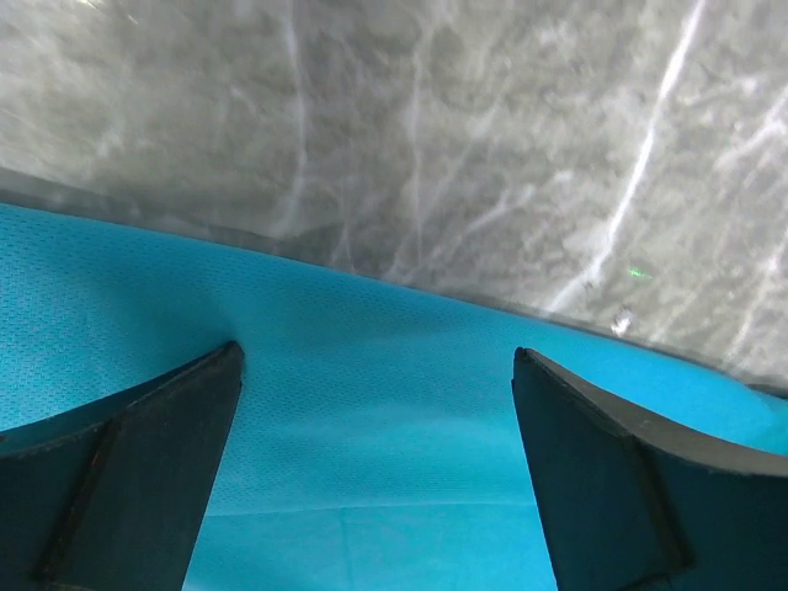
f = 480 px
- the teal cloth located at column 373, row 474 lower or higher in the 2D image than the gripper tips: lower
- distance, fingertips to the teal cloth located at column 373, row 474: 7.0 cm
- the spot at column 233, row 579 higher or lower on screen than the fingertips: lower
